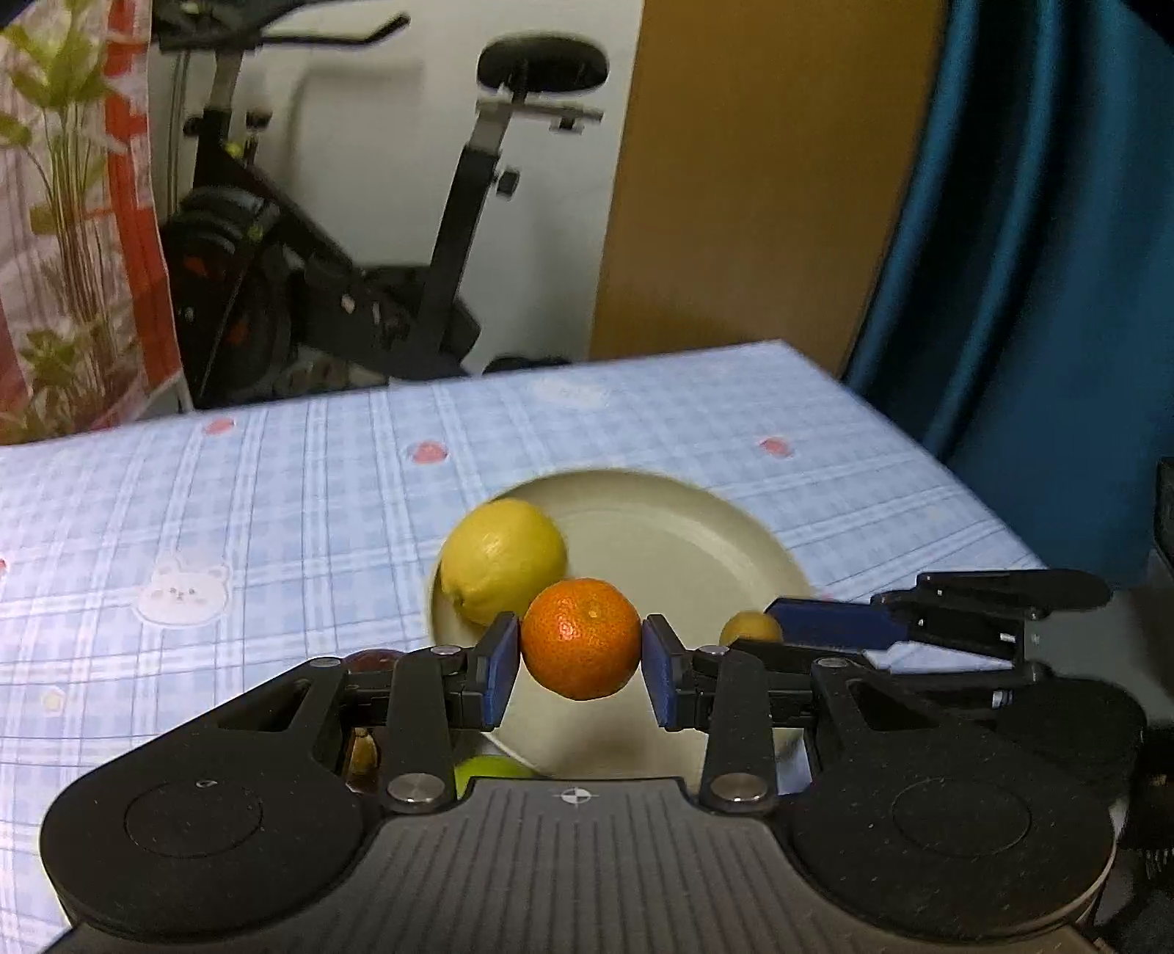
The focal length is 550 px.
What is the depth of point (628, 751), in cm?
21.4
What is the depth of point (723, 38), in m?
0.379
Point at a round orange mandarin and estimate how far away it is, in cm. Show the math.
Pixel: (580, 638)
Opposite edges: (581, 578), (581, 701)
Span in the image = 701 - 578 = 123 px
True span ≈ 3.3 cm
Depth = focal length × true span / span in the image = 550 × 3.3 / 123 = 14.8 cm
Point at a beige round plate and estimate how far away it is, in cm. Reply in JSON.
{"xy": [704, 529], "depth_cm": 31.0}
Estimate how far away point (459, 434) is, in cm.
37.6
